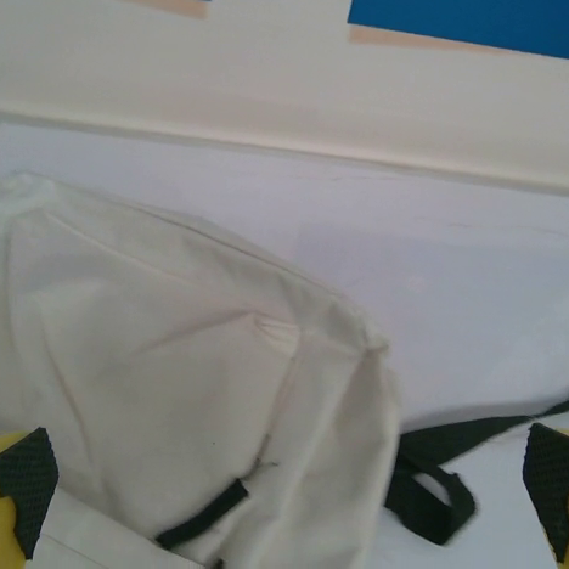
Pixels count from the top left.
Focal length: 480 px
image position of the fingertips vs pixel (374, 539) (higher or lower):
Higher.
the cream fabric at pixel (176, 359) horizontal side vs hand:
Left.
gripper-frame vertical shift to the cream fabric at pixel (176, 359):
Down: 4 inches.
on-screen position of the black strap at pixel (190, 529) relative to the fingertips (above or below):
Below.
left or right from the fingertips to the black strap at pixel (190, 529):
Left.
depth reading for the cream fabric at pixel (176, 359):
11 inches.
